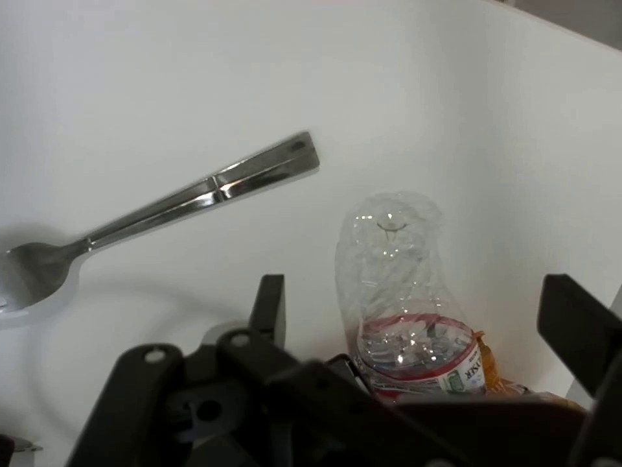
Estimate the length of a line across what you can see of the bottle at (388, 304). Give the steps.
True size ≈ 7.7 cm
Opposite edges: (343, 318), (446, 288)
Size in pixels = sqrt((446 - 343)^2 + (318 - 288)^2) = 107 px
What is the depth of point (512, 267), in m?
0.350
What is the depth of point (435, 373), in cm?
28.2
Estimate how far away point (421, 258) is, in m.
0.316
